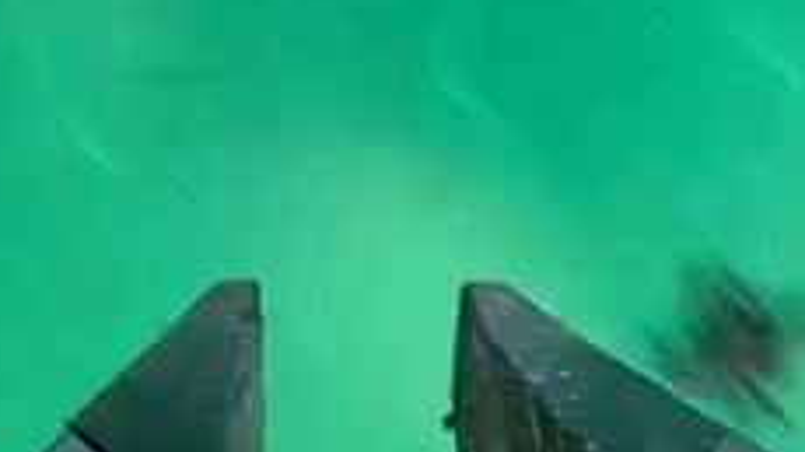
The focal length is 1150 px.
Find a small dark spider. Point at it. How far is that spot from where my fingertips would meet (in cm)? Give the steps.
Where the fingertips would meet: at (385, 351), depth ≈ 10.9 cm
Small dark spider: at (750, 331), depth ≈ 22.1 cm
Ahead = object depth - fingertip depth = 22.1 - 10.9 = 11.2 cm
Right of the fingertips ≈ 8.2 cm
Down from the fingertips ≈ 1.5 cm
Straight-line distance = √(ahead² + right² + down²) = √(11.2² + 8.2² + 1.5²) = 14.0 cm
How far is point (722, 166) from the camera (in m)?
0.216
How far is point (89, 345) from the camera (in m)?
0.242
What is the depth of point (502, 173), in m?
0.222
